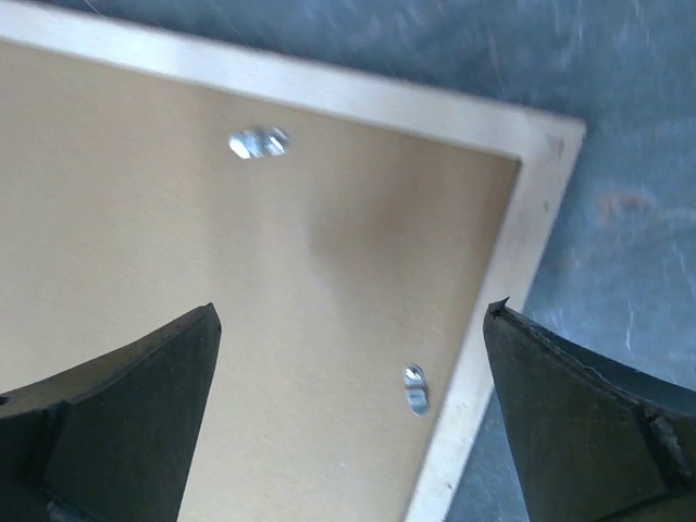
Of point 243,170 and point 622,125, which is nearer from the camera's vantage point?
point 622,125

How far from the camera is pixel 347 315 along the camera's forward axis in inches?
8.15

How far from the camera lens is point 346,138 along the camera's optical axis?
7.27 inches

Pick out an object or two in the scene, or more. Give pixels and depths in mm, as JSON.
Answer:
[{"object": "backing", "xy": [113, 216], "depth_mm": 222}]

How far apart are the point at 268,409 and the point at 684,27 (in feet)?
0.742

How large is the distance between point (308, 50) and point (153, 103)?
72mm

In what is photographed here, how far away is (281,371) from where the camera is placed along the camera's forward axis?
0.225 metres

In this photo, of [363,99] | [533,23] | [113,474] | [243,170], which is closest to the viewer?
[113,474]

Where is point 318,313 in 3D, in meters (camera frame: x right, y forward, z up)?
(-0.013, 0.210, -0.024)

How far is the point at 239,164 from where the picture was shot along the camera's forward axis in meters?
0.199

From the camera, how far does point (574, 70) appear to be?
159 millimetres

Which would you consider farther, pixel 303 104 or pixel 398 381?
pixel 398 381

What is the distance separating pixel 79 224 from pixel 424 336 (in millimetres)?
172

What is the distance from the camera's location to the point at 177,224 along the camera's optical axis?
0.215 m

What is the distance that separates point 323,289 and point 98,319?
125 millimetres

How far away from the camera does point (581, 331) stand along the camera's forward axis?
0.184m

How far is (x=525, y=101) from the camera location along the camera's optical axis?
16.6 cm

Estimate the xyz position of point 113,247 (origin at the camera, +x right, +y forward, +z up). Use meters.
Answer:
(-0.113, 0.227, 0.007)
